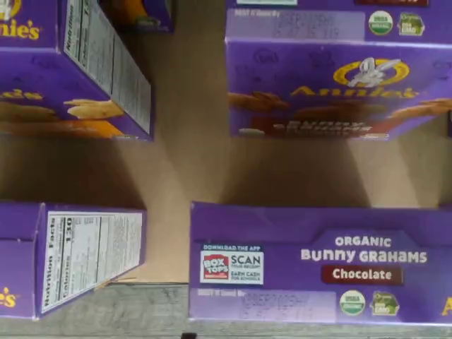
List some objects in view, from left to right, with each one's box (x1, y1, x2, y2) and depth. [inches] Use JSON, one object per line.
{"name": "purple cracker box", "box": [0, 203, 147, 319], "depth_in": 7.1}
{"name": "purple cracker box", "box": [0, 0, 153, 140], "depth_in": 8.0}
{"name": "purple cracker box", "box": [189, 203, 452, 326], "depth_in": 6.5}
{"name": "purple cracker box", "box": [225, 0, 452, 140], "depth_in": 8.1}

